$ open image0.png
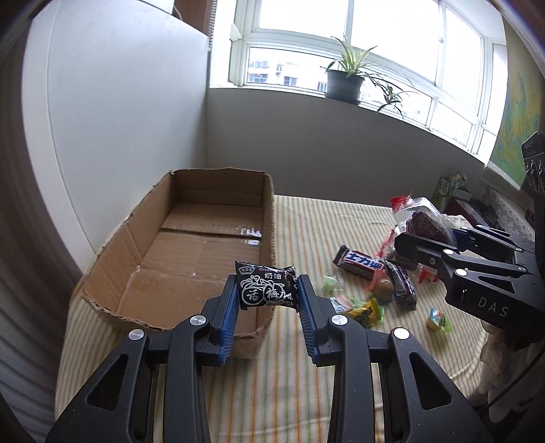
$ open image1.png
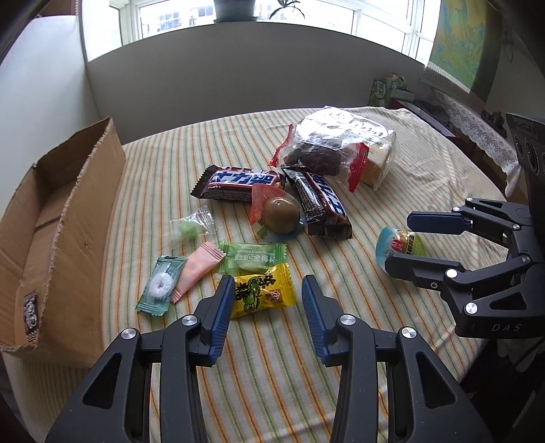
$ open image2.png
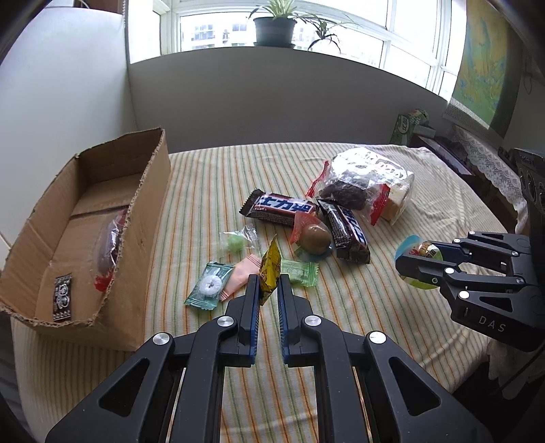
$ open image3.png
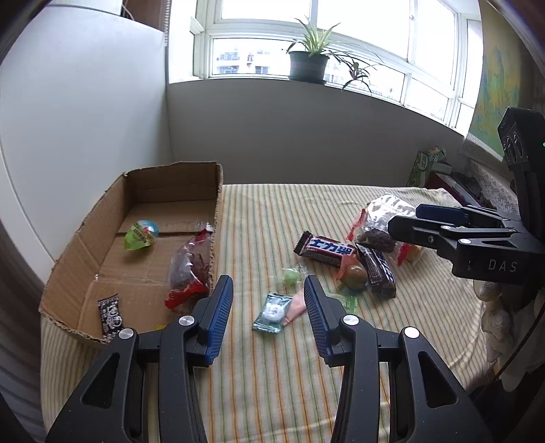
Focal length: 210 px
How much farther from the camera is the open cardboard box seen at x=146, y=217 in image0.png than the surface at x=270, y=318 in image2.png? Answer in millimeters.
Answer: 101
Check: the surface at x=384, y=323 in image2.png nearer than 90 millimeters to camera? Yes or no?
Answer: no
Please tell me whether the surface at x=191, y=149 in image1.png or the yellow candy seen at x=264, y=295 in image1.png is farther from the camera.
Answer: surface at x=191, y=149 in image1.png
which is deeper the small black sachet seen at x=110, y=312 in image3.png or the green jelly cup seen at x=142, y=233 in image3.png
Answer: green jelly cup
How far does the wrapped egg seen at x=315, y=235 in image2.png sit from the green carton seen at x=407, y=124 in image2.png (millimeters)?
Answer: 922
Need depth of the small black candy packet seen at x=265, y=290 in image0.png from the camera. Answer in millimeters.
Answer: 105
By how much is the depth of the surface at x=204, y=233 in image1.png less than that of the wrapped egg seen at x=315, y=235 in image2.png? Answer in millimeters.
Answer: 24
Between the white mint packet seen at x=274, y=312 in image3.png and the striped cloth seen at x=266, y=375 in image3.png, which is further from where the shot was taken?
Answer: white mint packet
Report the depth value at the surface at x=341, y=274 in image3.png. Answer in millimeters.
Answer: 212
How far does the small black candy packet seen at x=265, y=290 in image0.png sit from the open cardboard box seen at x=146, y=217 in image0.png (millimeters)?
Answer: 218
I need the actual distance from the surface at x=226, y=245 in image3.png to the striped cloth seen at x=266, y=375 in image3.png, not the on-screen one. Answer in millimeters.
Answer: 157
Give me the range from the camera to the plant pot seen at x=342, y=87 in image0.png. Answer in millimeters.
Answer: 597
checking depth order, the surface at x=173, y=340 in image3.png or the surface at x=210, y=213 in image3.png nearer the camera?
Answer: surface at x=173, y=340 in image3.png
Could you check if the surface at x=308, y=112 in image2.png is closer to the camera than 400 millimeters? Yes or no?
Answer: no
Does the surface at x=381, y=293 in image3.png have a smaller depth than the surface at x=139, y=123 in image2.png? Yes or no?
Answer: yes
